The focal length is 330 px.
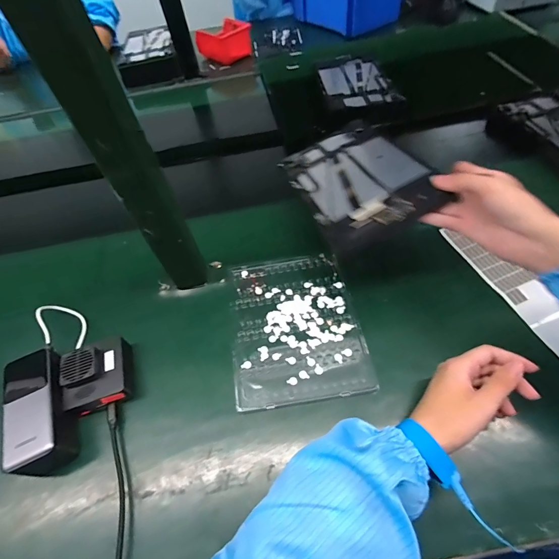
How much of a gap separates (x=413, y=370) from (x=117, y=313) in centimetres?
41.4

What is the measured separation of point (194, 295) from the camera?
1.593 feet

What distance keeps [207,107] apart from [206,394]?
0.890m

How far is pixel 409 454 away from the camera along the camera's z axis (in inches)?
11.46

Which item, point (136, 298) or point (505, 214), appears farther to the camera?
point (136, 298)

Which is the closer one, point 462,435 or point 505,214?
point 462,435

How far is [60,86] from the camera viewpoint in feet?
0.865

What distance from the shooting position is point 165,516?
337 millimetres

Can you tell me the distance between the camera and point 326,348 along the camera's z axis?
0.423 metres

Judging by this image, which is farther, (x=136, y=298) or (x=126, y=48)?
(x=126, y=48)

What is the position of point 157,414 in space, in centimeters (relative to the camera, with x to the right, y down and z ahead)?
(-14.8, 16.4, 40.0)

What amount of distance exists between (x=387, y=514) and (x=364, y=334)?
0.663 ft

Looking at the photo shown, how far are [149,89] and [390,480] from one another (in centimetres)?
106.4

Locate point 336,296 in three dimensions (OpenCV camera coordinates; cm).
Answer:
(8.0, 2.4, 46.5)

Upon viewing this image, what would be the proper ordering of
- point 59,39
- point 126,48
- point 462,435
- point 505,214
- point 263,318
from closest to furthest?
point 59,39, point 462,435, point 505,214, point 263,318, point 126,48

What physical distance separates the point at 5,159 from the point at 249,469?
1.438 metres

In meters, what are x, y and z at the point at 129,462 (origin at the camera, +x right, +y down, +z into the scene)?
(-0.168, 0.205, 0.371)

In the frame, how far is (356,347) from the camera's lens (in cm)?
41.6

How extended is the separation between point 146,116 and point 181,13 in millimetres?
275

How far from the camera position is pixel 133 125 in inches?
12.46

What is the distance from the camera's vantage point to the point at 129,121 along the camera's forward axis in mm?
312

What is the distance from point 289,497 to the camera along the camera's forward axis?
0.287 meters

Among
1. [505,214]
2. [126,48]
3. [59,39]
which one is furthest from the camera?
[126,48]
